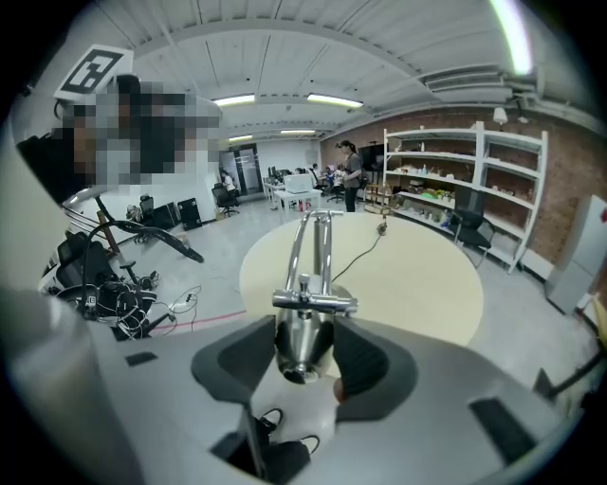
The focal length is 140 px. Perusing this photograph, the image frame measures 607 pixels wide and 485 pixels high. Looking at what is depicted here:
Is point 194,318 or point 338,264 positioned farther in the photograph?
point 194,318

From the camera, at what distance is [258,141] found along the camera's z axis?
456.1cm

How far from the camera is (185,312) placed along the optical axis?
1.149 metres

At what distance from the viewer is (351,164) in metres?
2.127

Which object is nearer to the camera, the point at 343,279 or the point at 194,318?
the point at 343,279

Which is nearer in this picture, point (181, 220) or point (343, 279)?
point (343, 279)

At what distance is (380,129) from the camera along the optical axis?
3.012 m

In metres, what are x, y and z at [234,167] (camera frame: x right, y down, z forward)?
(-2.653, -2.963, 4.743)

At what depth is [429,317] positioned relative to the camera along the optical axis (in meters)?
0.259

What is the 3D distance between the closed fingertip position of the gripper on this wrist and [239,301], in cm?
146.3

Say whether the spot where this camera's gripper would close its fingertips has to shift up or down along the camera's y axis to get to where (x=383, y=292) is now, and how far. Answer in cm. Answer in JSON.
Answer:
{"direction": "down", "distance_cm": 8.0}

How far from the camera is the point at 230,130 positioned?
3.534m

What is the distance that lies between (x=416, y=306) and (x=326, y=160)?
6725mm

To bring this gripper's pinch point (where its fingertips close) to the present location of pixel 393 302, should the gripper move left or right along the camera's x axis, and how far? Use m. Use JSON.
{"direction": "right", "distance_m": 0.238}

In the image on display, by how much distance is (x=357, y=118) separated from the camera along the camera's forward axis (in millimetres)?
3535

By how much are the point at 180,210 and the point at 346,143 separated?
4442 millimetres

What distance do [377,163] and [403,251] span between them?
386.2cm

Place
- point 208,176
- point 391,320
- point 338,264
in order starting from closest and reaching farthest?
1. point 391,320
2. point 338,264
3. point 208,176

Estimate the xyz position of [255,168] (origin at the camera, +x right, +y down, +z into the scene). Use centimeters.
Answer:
(-188.4, -296.7, 497.8)

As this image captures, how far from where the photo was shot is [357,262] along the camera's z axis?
1.594 feet

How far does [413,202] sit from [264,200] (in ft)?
16.432

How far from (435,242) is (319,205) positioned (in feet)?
5.419

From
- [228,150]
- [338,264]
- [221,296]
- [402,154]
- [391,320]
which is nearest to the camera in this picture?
[391,320]

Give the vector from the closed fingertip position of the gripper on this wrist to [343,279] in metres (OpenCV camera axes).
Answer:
(0.127, 0.054, 0.313)

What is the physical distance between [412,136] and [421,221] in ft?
5.886

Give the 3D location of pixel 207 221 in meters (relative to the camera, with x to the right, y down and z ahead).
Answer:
(-2.905, -0.708, 3.771)

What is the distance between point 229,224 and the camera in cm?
347.1
